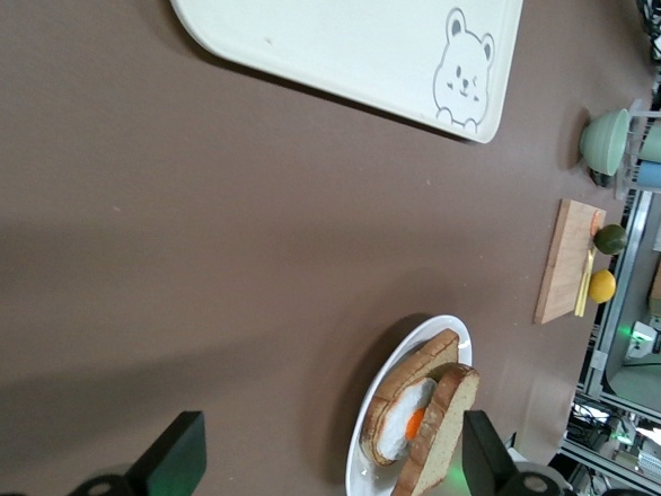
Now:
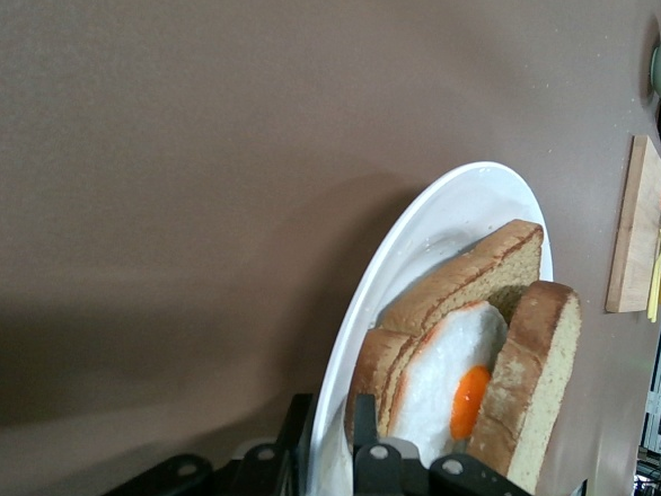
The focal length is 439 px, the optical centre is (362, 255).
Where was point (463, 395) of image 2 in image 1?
[411, 422]
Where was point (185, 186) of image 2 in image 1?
[306, 372]
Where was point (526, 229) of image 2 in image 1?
[449, 338]
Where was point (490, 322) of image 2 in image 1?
[427, 386]
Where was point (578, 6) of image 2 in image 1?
[504, 162]
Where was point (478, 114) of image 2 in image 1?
[429, 270]
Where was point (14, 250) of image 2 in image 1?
[265, 411]
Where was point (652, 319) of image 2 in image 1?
[580, 315]
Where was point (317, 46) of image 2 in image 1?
[351, 296]
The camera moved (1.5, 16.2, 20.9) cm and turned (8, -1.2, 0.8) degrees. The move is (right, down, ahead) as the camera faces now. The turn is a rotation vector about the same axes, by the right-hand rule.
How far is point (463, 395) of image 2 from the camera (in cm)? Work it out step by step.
Same point in image 1: (411, 422)
Lens distortion: small
With the camera's turn undone = (411, 422) rotated by (-8, 1.2, -0.8) degrees = (427, 496)
Parallax in y = 496 - 395 = 101 px
Pixels from centre = 496 - 255 = 241 px
Depth = (focal length · move down - pixels from centre · move ahead) / parallax = (439 · 16.2 - 241 · 20.9) / 101 = (7111.8 - 5036.9) / 101 = 2074.9 / 101 = 20.5 cm
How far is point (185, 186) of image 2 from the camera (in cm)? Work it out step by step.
Same point in image 1: (306, 372)
Lens distortion: small
With the camera's turn undone = (306, 372) rotated by (-8, 1.2, -0.8) degrees = (315, 441)
Parallax in y = 441 - 186 = 255 px
Pixels from centre = 441 - 255 = 186 px
Depth = (focal length · move down - pixels from centre · move ahead) / parallax = (439 · 16.2 - 186 · 20.9) / 255 = (7111.8 - 3887.4) / 255 = 3224.4 / 255 = 12.6 cm
